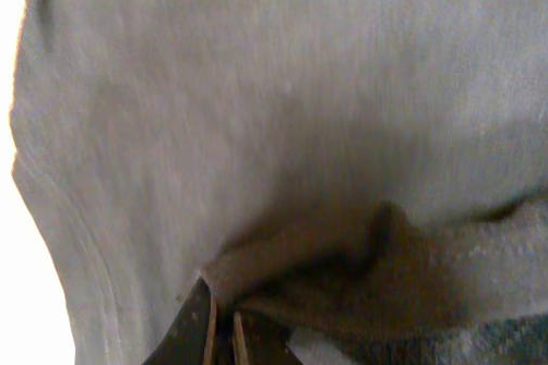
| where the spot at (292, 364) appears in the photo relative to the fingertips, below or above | below |
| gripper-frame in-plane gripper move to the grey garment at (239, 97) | 5 millimetres to the right / 38 millimetres up |
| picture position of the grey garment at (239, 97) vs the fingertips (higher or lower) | higher |
